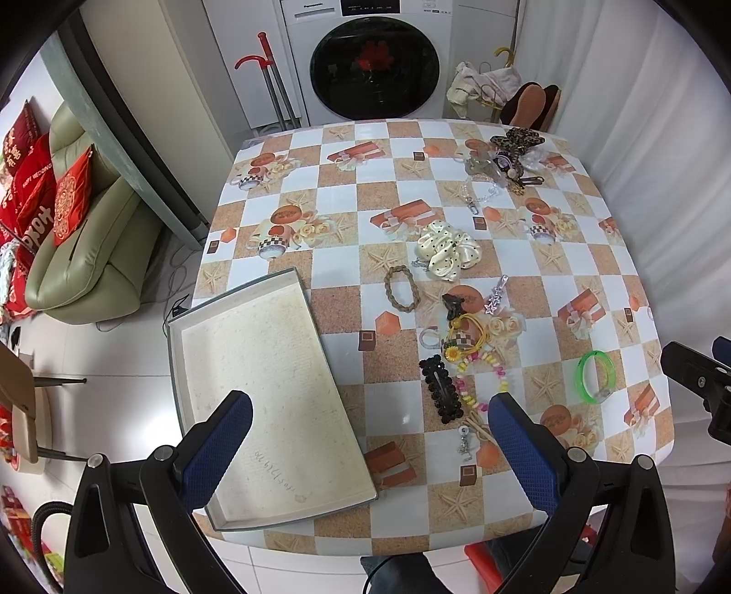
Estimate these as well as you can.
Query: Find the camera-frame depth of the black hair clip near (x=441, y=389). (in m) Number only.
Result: 0.311
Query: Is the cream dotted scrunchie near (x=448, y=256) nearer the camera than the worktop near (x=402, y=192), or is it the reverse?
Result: cream dotted scrunchie
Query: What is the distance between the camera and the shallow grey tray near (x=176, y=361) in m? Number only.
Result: 0.326
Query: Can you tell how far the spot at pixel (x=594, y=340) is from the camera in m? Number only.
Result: 0.319
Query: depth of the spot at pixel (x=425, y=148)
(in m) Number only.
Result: 0.464
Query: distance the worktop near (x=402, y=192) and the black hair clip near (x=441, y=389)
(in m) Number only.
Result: 0.307
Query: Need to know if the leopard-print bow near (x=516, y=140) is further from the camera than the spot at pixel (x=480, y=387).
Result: Yes.
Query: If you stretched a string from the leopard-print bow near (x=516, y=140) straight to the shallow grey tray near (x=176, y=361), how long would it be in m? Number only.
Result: 0.715
